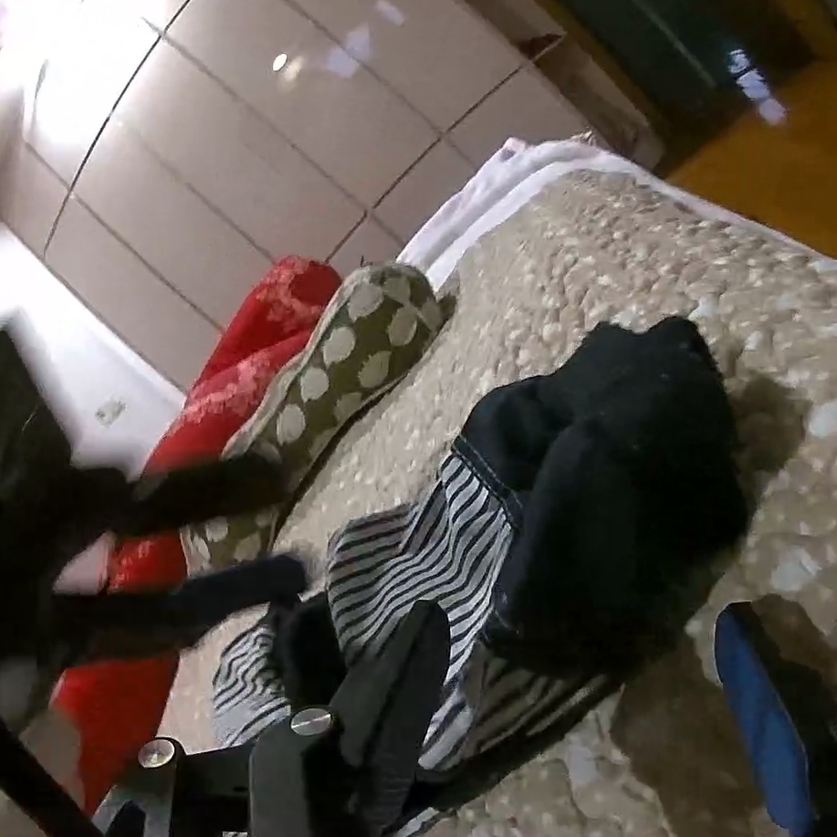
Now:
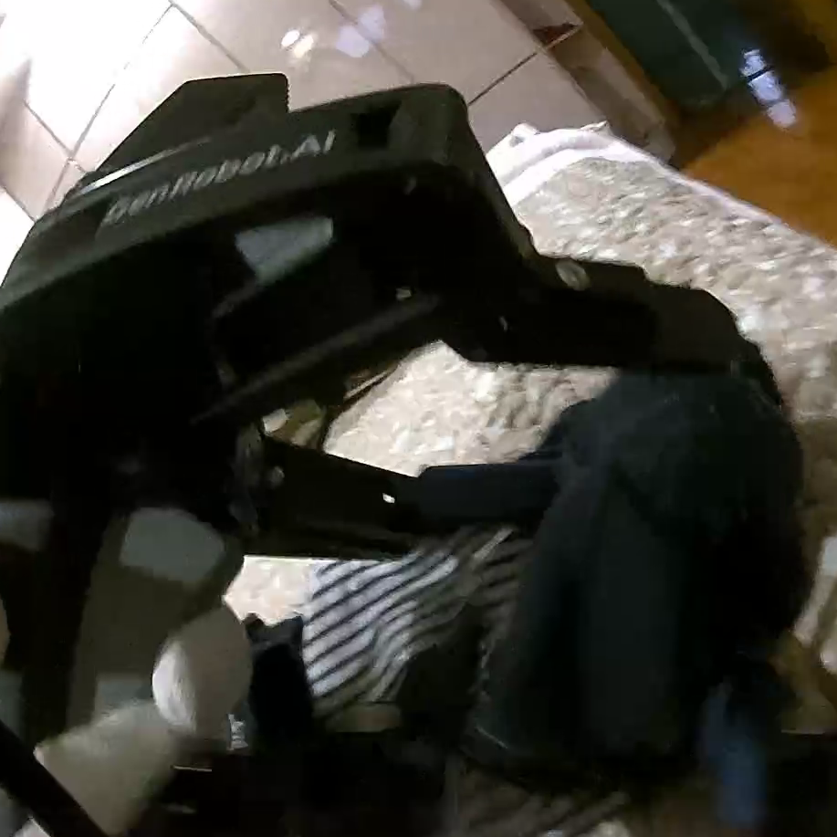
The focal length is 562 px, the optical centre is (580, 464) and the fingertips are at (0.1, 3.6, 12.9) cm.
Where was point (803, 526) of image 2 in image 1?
[737, 463]
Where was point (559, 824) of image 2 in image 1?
[554, 707]
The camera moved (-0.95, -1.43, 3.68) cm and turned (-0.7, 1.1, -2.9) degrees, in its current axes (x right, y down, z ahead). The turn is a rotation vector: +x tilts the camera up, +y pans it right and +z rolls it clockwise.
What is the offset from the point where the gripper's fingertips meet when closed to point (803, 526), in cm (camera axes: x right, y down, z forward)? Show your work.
Match in image 1: (737, 463)
Lens distortion: too large to triangulate
Depth ≈ 12.3 cm
Right of the camera ≈ 5.2 cm
Down from the camera ≈ 1.4 cm
From the fingertips = (right, down, depth) − fingertips = (5.2, 1.4, 12.3) − (0.1, 3.6, 12.9) = (5.1, -2.2, -0.6) cm
If I closed now, would that point be between the fingertips? no
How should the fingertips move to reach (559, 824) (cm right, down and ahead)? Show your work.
Match in image 1: (554, 707)
Lens distortion: too large to triangulate
Depth ≈ 11.2 cm
Right of the camera ≈ -0.5 cm
Down from the camera ≈ 8.4 cm
From the fingertips = (right, down, depth) − fingertips = (-0.5, 8.4, 11.2) − (0.1, 3.6, 12.9) = (-0.6, 4.8, -1.7) cm
If I closed now, would that point be between the fingertips? no
